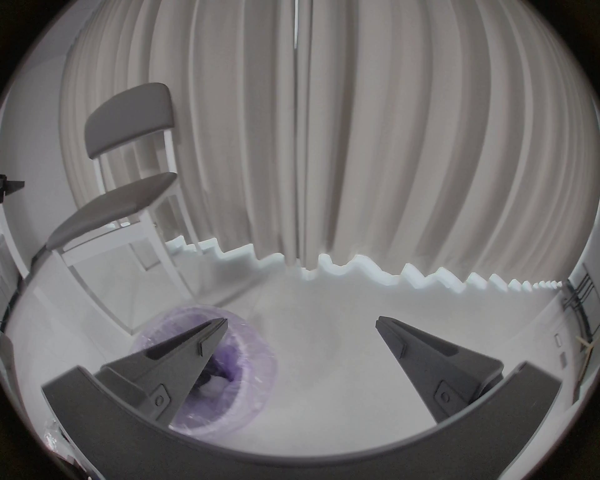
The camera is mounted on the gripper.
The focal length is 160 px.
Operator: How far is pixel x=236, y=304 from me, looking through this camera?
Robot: 21.8 in
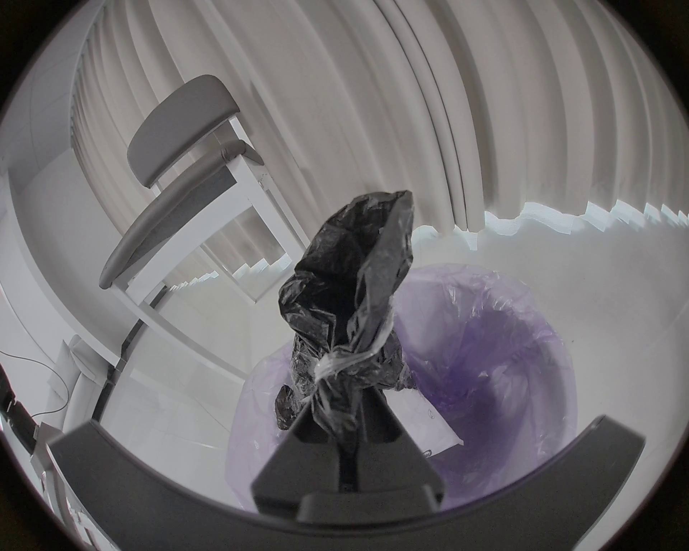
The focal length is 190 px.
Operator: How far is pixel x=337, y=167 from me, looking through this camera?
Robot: 21.0 in
